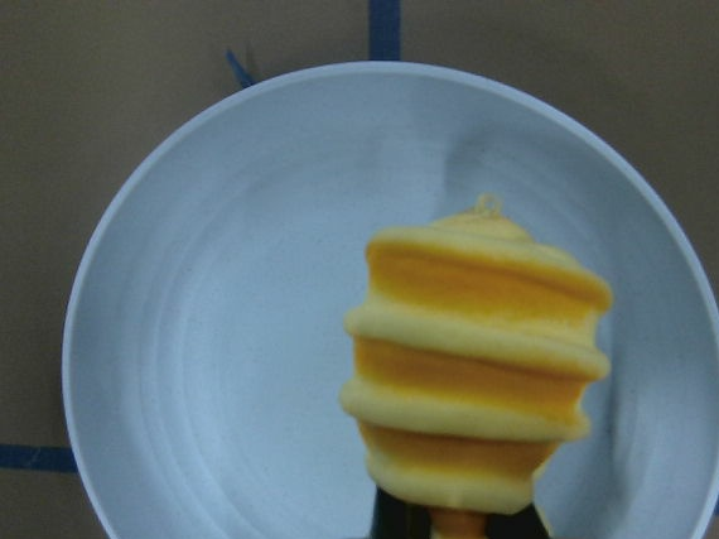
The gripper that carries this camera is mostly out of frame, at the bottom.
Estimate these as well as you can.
Input: In the wrist cam view, is the plate at (x=216, y=342) up or down from where the gripper points, and by how much? [inches] Return JSON. Count up as positive.
Output: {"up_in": 1.6}
Input: Fingertips to the bread at (x=472, y=366), what's the distance? [inches] Return JSON.
Output: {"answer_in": 2.4}
Input: how far till the fingertips are even with the plate at (x=216, y=342)
[inches] Return JSON.
Output: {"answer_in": 1.8}
Input: State whether the plate at (x=216, y=342) appears left or right of the gripper. Return JSON.
Output: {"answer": "left"}
